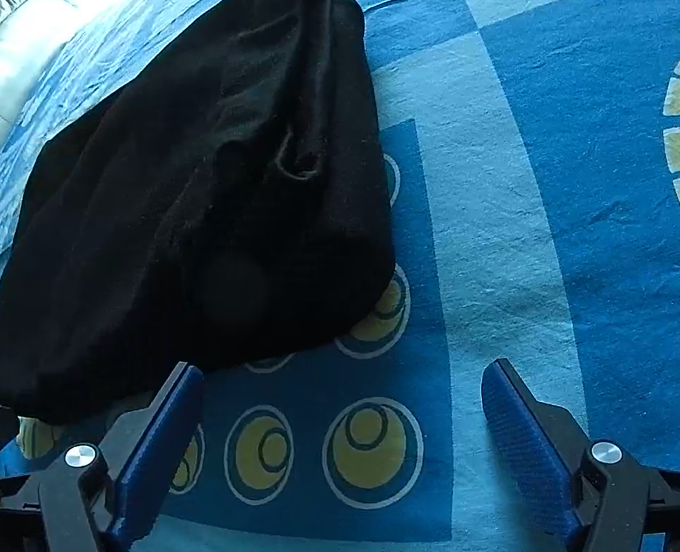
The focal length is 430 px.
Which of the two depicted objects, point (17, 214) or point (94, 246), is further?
point (17, 214)

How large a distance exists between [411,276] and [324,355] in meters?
0.042

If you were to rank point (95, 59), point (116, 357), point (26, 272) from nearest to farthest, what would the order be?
point (116, 357)
point (26, 272)
point (95, 59)

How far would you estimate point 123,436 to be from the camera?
0.080 m

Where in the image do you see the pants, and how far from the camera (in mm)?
[197,199], 120 mm

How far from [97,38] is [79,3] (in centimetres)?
75.5

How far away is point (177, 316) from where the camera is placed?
0.141m

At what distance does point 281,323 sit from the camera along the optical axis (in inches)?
5.52

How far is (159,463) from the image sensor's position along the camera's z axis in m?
0.083

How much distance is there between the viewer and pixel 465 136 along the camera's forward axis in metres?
0.156

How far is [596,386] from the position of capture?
0.331 ft

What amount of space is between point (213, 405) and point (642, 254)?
16.9cm

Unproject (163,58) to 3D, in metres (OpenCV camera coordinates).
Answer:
(-0.100, -0.121, 0.204)

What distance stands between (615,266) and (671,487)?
0.069 meters

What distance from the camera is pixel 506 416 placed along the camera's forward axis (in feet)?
0.322

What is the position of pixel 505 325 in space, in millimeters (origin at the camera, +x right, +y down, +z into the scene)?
(50, 15, 123)

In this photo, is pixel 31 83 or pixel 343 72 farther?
pixel 31 83

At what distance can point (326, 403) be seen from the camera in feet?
0.476
